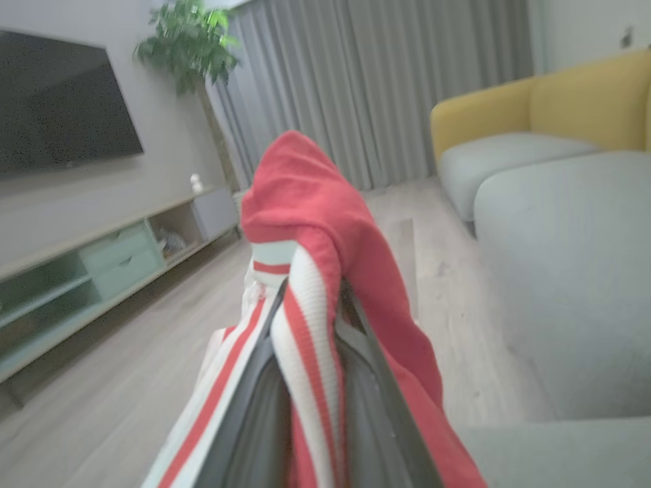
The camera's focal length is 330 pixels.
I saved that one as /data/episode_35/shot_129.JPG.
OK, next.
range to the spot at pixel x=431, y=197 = 8.5 ft.
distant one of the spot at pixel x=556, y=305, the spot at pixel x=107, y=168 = The spot at pixel x=107, y=168.
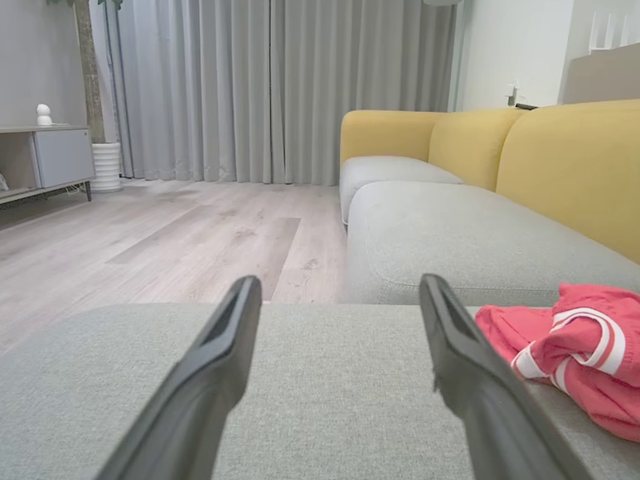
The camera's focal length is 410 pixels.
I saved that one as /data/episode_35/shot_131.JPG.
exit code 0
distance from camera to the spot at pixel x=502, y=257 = 2.4 ft.
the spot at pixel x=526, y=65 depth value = 6.8 ft.
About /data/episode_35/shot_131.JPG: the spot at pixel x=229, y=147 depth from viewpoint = 12.3 ft.
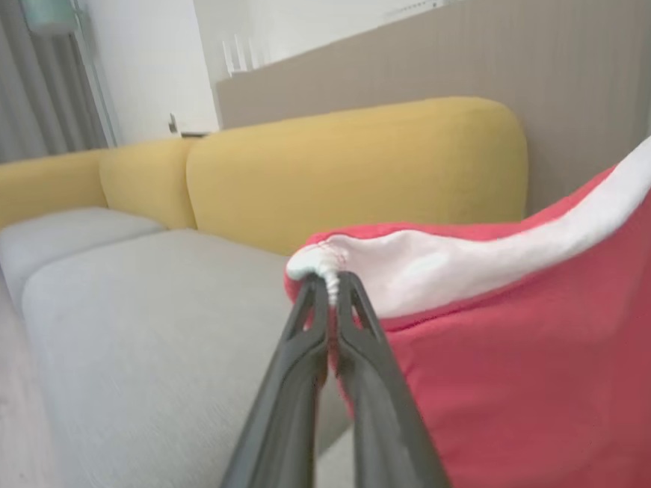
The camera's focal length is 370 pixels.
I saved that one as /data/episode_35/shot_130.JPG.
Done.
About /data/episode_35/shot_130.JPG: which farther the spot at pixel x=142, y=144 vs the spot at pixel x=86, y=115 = The spot at pixel x=86, y=115.
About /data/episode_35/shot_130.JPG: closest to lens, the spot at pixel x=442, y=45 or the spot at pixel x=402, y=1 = The spot at pixel x=442, y=45.
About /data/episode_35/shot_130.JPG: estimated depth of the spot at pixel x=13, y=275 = 4.2 ft.
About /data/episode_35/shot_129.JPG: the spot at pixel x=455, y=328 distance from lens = 3.4 ft.
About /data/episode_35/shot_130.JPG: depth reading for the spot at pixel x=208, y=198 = 4.3 ft.
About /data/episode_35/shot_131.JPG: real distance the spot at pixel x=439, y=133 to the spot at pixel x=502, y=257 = 6.5 ft.
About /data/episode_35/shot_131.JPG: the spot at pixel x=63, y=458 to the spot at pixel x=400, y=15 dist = 12.7 ft.
